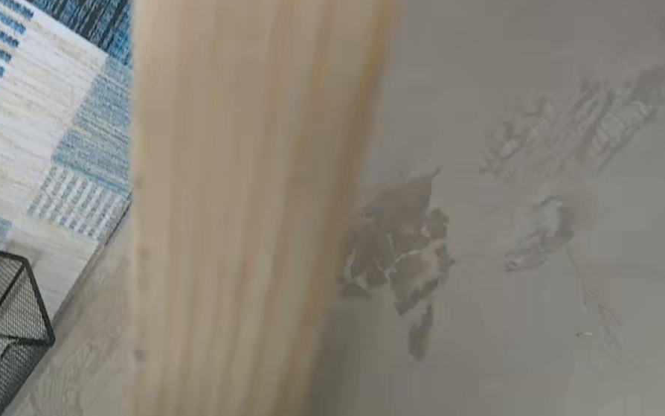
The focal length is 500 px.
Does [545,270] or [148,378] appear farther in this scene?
[545,270]

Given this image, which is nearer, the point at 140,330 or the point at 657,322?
the point at 140,330

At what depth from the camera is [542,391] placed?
1.008 ft

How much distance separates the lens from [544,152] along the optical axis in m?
0.35

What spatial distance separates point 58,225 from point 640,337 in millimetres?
530

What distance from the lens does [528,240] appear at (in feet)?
1.10

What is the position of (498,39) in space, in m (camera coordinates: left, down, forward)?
(-0.104, -0.107, 0.383)

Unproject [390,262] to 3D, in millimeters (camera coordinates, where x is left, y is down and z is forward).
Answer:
(-34, 35, 373)

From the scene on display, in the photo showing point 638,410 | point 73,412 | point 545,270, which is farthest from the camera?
point 73,412

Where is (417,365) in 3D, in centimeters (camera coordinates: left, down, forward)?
(-4.8, 9.3, 34.2)

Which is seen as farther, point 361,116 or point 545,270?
point 545,270

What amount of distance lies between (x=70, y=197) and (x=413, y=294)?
40.2 cm

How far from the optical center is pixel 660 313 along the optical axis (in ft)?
0.97

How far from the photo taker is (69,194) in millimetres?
530

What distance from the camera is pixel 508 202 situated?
347 mm

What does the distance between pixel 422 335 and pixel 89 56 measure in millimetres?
397

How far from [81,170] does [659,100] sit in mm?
497

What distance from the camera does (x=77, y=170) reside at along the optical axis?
523mm

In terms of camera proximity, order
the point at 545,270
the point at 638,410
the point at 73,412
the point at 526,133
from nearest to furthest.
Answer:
the point at 638,410, the point at 545,270, the point at 526,133, the point at 73,412

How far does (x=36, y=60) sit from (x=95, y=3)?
0.08 metres

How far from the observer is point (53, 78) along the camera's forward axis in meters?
0.46

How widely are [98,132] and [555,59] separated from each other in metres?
0.42

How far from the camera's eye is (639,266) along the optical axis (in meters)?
0.31
